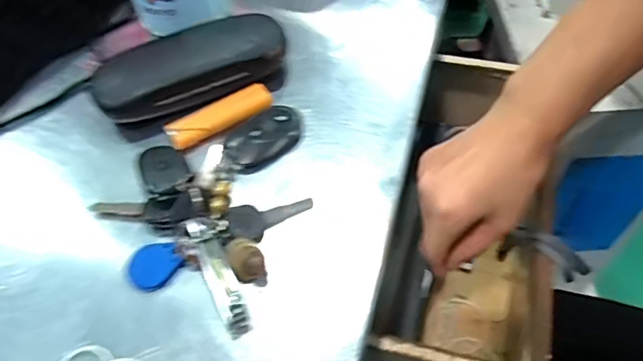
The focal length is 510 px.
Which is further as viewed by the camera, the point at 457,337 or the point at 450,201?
the point at 457,337

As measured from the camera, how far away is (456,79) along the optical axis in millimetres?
516

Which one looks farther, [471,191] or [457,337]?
[457,337]

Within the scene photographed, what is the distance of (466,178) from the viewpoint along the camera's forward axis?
33.5cm

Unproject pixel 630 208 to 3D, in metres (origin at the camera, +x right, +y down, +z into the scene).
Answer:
(0.477, 0.044, 0.786)

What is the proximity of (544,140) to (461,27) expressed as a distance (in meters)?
1.329

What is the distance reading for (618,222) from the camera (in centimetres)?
79.5

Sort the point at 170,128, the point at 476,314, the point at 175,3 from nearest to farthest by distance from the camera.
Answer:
the point at 170,128
the point at 175,3
the point at 476,314

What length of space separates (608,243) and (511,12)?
411 mm

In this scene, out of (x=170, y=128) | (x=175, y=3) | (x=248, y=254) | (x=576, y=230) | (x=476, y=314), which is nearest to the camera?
(x=248, y=254)

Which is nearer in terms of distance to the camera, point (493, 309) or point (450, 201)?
point (450, 201)

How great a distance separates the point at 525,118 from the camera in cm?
32.1

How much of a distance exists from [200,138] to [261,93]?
6.0cm

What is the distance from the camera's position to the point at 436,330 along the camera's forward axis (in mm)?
459

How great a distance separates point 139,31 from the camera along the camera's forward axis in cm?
46.5

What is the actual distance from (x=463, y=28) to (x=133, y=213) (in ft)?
4.603

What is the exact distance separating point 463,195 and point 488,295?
19.1 centimetres

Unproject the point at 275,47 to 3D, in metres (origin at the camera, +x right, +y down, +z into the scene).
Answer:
(-0.037, -0.106, 0.406)

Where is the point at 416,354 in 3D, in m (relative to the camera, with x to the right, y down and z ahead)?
(0.063, 0.116, 0.338)

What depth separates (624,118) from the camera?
55.2 centimetres

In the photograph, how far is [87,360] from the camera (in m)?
0.290

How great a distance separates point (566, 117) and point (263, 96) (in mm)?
216

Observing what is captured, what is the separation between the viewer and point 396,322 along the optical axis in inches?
18.54
